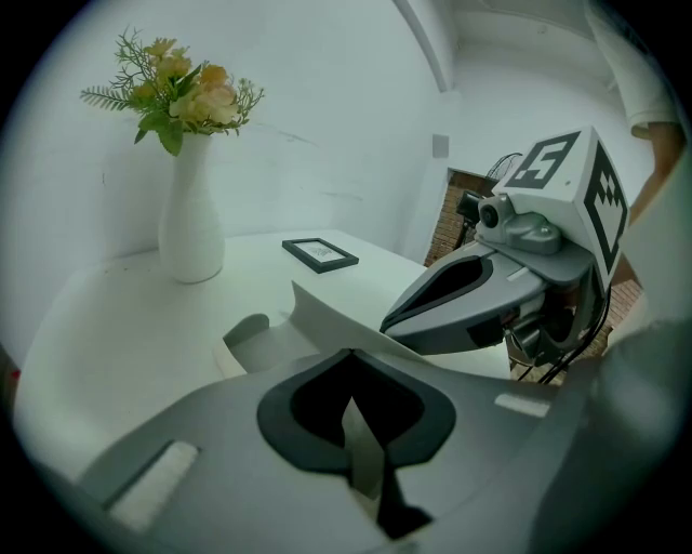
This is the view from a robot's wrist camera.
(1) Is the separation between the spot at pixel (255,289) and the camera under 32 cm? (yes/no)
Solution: yes
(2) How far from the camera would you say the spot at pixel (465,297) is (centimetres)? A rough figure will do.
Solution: I'd estimate 8 cm.
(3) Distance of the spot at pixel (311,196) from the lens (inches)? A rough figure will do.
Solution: About 20 in from the camera.
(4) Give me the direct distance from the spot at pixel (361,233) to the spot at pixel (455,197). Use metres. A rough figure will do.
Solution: Roughly 1.27 m.
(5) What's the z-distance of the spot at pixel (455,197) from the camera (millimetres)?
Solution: It's roughly 1375 mm from the lens.
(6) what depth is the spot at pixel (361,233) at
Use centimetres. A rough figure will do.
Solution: It's 85 cm away.
